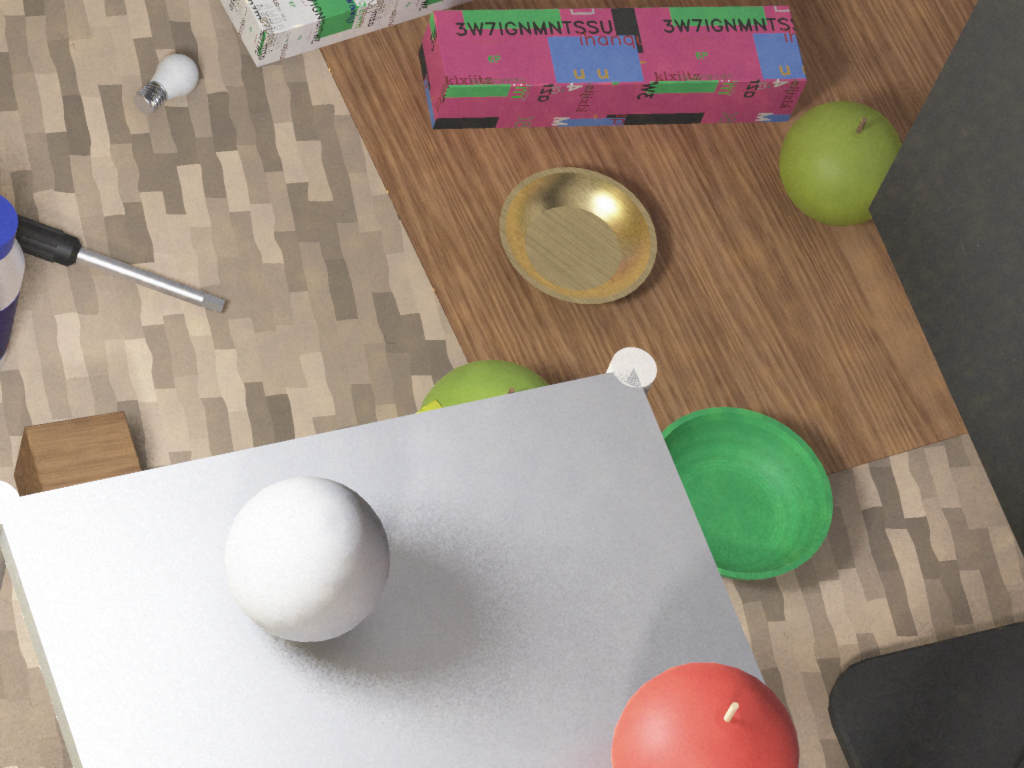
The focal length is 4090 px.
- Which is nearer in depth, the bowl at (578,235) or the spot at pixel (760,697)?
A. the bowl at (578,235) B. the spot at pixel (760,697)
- B.
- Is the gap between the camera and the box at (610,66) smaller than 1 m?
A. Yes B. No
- B.
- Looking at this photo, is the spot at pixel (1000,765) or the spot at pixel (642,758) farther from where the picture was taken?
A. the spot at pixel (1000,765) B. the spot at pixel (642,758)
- A.
